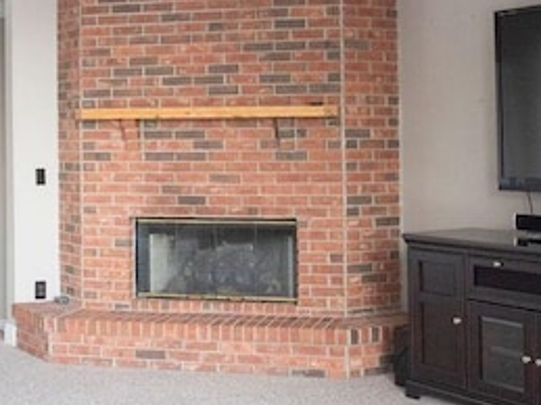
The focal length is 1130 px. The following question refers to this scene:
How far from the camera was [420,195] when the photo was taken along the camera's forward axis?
6.34 m

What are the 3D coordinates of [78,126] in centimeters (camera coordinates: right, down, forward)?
(-113, -45, 657)

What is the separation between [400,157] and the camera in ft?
21.1

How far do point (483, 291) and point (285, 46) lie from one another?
1855mm

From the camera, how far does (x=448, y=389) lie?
5.37 meters

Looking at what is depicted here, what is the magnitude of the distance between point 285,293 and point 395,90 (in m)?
1.30

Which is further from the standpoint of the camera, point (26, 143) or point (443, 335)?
point (26, 143)

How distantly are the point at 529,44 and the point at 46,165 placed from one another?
3.03 metres

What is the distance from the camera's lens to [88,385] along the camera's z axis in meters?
5.79

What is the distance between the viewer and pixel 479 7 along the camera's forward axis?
593 cm

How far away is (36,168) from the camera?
22.6 feet

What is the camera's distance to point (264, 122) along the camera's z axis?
6273 mm

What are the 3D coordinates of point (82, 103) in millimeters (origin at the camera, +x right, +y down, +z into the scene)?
(-1094, -575, 6493)

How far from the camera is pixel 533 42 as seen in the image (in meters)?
5.49

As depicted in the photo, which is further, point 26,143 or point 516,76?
point 26,143

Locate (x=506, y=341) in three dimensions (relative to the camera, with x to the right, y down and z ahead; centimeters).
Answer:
(102, 60, 508)

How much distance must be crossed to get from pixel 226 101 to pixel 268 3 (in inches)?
23.5

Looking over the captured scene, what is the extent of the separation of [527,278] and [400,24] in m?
1.99

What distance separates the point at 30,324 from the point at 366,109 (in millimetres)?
2311

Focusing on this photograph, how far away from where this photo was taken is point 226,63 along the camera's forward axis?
248 inches
